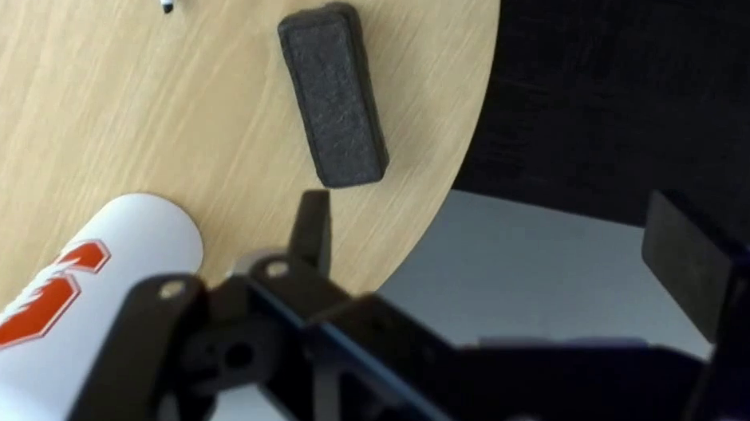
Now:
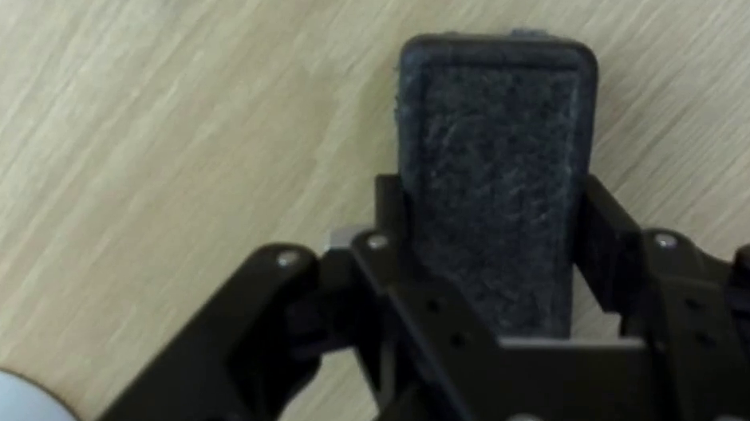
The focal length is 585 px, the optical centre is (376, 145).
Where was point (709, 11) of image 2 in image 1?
out of view
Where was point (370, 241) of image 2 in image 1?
on the gripper
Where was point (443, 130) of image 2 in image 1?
[299, 54]
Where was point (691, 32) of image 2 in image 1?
out of view
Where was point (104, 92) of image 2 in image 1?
[168, 58]
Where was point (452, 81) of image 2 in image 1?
[304, 36]
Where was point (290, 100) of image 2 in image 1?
[249, 50]
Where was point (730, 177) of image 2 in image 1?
[444, 53]
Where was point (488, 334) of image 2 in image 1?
on the gripper
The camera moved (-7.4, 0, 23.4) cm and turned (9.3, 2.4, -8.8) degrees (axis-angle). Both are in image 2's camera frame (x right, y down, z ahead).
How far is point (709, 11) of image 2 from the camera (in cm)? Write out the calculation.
Match in image 1: out of view, so can't triangulate
Estimated depth: about 16.9 cm
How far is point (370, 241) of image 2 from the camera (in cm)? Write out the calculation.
Match in image 1: it moves with the camera, so can't triangulate
Estimated depth: about 12.4 cm
